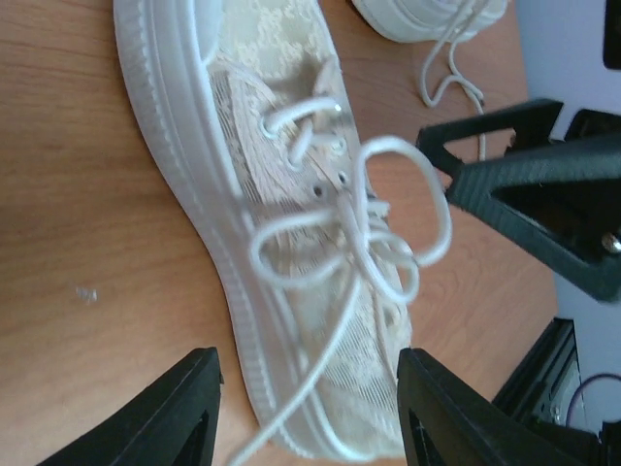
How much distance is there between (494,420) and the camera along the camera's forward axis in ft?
0.197

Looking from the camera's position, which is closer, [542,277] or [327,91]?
[327,91]

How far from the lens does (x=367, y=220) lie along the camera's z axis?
0.450 ft

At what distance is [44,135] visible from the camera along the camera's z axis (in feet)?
0.432

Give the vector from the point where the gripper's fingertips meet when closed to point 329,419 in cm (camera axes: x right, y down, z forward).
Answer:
(0.8, 4.0, 5.7)

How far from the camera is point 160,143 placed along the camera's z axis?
0.480ft

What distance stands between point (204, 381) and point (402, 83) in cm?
29.4

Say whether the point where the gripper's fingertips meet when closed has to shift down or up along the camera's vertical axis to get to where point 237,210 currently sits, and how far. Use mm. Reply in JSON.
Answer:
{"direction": "up", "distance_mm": 43}

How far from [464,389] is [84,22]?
6.91 inches

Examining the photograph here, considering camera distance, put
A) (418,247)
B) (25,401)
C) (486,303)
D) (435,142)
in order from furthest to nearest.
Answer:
(486,303)
(418,247)
(435,142)
(25,401)

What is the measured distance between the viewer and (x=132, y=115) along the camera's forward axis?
6.08 inches

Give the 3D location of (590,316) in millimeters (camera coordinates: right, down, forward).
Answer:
(482, 139, 638)

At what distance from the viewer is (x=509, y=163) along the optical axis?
14.4cm

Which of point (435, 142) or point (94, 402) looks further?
point (435, 142)

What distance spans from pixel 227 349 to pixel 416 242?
0.187m

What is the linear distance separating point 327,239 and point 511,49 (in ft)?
1.859

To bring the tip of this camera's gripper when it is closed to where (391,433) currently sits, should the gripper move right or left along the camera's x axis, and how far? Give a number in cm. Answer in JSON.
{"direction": "right", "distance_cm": 3.2}

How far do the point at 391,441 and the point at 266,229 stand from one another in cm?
9.7

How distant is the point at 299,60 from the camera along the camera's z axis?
0.573 ft

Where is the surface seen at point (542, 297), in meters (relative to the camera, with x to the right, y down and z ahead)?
(0.347, 0.092, 0.553)

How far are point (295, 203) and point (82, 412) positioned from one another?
106 millimetres

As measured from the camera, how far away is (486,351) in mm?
389

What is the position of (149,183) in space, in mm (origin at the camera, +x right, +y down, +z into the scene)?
(-65, -21, 157)

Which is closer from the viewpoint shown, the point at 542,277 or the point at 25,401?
the point at 25,401

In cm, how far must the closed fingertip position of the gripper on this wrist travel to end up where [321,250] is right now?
5.4

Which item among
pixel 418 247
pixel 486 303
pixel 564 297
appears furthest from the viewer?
pixel 564 297

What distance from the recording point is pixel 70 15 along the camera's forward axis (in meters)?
0.141
